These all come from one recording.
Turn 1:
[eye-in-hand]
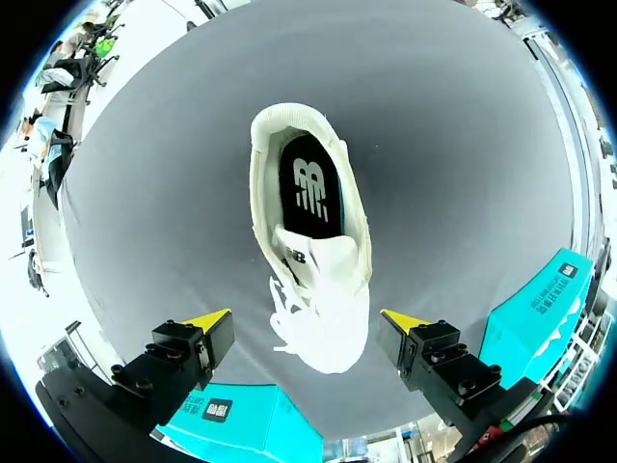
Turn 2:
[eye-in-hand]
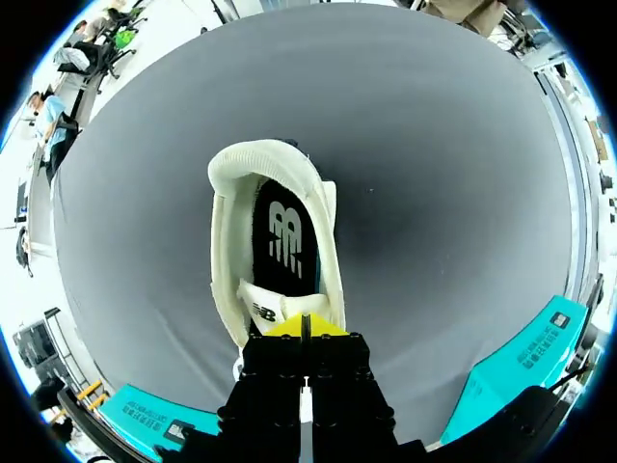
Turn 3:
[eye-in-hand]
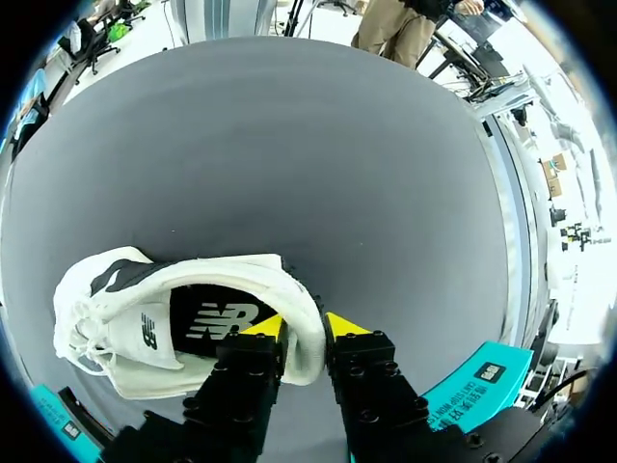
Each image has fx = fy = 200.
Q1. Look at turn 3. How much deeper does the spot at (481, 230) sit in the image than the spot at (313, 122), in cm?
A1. The spot at (481, 230) sits 7.0 cm further back.

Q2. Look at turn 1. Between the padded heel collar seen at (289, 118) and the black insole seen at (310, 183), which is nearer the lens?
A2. The padded heel collar, I think.

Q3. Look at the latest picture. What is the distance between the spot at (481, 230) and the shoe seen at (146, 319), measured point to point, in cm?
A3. approx 48.7 cm

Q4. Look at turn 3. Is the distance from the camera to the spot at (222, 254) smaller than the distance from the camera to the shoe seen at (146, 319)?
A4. No

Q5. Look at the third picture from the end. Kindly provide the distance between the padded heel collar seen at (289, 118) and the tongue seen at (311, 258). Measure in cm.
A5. Looks like 8.9 cm.

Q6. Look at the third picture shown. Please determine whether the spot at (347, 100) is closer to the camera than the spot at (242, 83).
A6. No

